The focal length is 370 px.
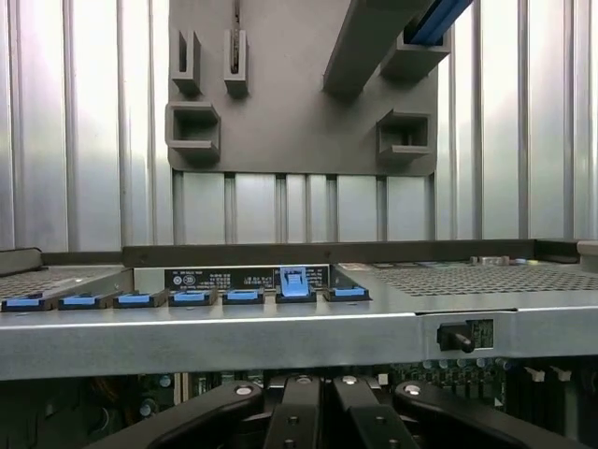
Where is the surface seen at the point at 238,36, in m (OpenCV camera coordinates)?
(-0.042, -0.137, 0.259)

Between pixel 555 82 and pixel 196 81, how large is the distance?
0.289 m

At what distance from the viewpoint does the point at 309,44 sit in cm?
28.3

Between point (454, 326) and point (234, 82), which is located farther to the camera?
point (234, 82)

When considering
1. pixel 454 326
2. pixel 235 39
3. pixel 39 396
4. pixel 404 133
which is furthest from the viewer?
pixel 404 133

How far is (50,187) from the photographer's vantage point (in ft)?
0.909

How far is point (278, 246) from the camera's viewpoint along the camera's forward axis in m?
0.271

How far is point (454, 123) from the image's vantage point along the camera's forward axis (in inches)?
11.68

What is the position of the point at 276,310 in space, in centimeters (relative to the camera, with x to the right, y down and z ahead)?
(-0.8, 2.9, 13.1)

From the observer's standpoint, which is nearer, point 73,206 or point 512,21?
point 73,206

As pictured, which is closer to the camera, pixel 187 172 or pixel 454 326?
pixel 454 326

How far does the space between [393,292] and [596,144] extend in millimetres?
270

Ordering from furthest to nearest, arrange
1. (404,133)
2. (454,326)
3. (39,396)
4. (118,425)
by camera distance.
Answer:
(404,133), (118,425), (39,396), (454,326)

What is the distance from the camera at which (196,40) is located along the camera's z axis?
266 millimetres

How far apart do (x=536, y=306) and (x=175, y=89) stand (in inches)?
10.51

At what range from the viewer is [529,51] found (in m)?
0.300

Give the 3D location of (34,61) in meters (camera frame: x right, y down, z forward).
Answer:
(-0.200, -0.127, 0.276)

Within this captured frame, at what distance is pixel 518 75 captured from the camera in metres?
0.299

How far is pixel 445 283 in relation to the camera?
0.182 m

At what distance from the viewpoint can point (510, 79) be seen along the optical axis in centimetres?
29.9

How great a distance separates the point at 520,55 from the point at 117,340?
0.351m

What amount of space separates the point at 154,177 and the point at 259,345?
0.206 m

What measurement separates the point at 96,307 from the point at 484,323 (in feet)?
0.453
